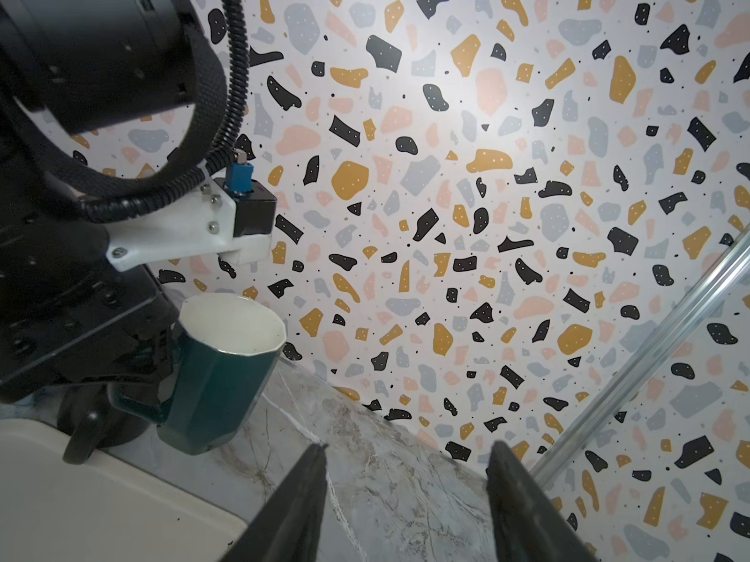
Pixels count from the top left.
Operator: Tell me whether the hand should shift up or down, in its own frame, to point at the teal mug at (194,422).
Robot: In the tool frame, pointing straight at the teal mug at (194,422) requires the gripper to move down.
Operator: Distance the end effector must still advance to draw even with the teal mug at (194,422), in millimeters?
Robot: Ignoring sideways offset, the teal mug at (194,422) is ahead of the fingertips along the tool axis by 112 mm.
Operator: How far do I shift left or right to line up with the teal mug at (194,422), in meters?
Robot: The left-right offset of the teal mug at (194,422) with respect to the end effector is 0.163 m to the left.
